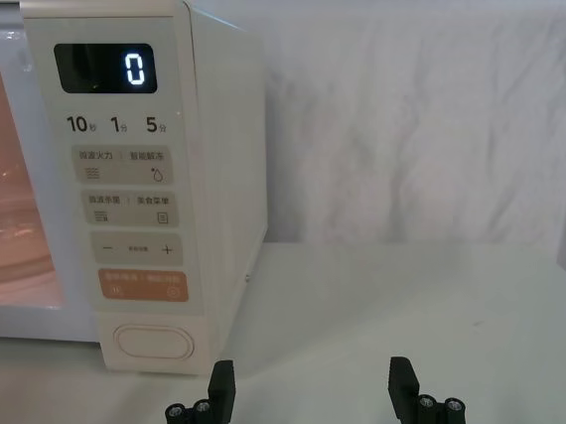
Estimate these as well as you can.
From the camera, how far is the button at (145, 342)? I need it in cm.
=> 27 centimetres
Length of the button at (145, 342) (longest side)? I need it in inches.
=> 2 inches
